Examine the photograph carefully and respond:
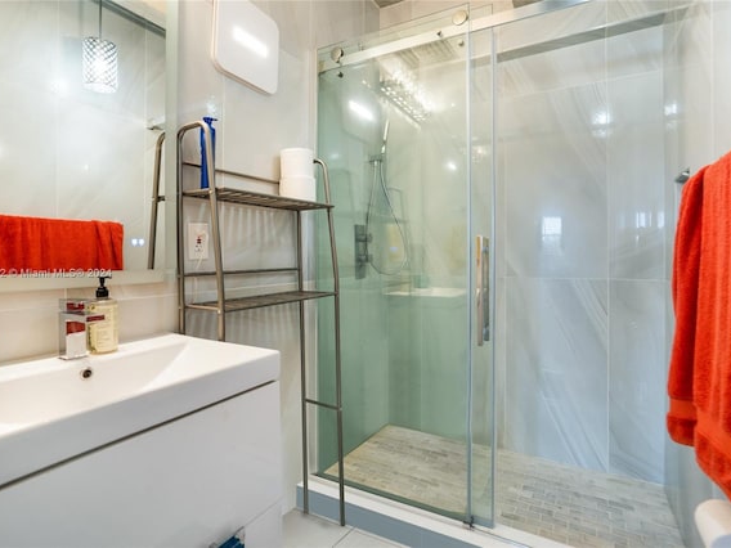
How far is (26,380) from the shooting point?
737 mm

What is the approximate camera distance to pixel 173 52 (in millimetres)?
1178

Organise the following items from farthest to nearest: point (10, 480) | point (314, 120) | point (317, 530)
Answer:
1. point (314, 120)
2. point (317, 530)
3. point (10, 480)

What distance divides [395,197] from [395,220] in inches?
4.5

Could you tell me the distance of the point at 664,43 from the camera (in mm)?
1769

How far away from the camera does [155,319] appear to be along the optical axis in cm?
113

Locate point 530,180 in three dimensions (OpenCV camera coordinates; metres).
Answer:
(0.84, -0.48, 2.05)

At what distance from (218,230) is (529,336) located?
1.64 metres

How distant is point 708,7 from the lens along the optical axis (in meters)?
1.20

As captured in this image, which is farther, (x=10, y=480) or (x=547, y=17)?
(x=547, y=17)

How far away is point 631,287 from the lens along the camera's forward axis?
6.14 feet

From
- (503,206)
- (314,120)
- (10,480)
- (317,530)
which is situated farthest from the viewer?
(503,206)

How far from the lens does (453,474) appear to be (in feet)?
5.29

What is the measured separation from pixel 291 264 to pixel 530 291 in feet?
4.05

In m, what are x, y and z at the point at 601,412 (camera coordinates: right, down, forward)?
(1.13, 0.66, 1.94)

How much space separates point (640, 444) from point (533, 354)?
1.91ft

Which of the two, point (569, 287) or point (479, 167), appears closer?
point (479, 167)

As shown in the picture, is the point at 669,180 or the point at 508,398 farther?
the point at 508,398

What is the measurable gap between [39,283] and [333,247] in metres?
0.93

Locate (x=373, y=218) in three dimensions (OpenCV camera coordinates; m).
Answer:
(0.04, -0.27, 1.94)

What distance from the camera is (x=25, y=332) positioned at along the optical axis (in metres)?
0.86

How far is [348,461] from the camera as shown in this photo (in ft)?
5.97

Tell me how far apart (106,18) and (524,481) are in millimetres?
2248
